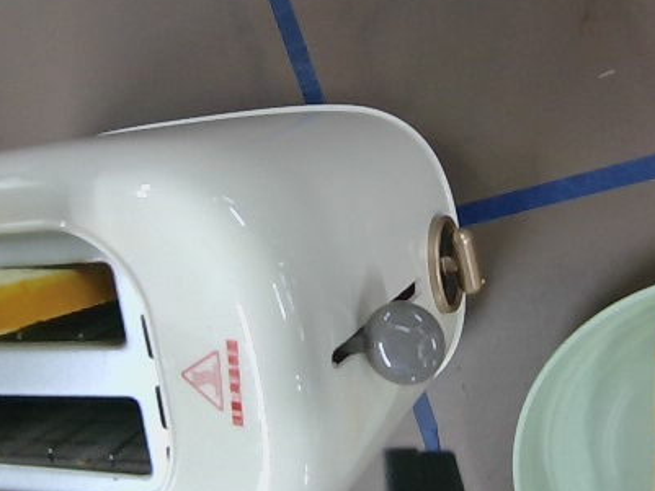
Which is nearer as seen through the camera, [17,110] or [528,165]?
[528,165]

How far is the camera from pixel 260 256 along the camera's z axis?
19.4cm

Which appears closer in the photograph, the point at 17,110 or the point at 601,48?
the point at 601,48

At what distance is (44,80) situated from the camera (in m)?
0.408

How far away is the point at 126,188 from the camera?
20.7 centimetres

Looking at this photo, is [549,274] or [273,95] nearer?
[549,274]

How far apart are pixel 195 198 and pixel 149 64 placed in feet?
0.672

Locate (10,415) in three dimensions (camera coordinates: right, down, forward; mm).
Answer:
(-118, 63, 290)

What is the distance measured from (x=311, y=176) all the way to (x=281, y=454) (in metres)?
0.079

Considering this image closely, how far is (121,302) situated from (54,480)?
0.073 m

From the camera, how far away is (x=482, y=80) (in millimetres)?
318

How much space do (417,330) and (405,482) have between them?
69 mm

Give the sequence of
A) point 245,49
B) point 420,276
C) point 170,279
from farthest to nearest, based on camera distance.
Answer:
point 245,49, point 420,276, point 170,279

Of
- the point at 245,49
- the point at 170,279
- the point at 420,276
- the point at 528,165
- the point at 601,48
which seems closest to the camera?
the point at 170,279

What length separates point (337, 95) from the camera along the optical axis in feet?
1.135

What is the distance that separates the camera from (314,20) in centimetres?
33.9

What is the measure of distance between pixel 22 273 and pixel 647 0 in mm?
244

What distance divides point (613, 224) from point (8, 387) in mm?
238

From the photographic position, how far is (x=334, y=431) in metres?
0.204

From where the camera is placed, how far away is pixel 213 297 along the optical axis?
201 mm

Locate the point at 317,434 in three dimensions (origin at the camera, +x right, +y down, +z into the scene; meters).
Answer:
(-0.002, 0.050, 0.202)

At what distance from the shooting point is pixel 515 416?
0.360 metres

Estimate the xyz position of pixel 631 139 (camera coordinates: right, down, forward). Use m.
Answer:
(0.124, -0.043, 0.302)
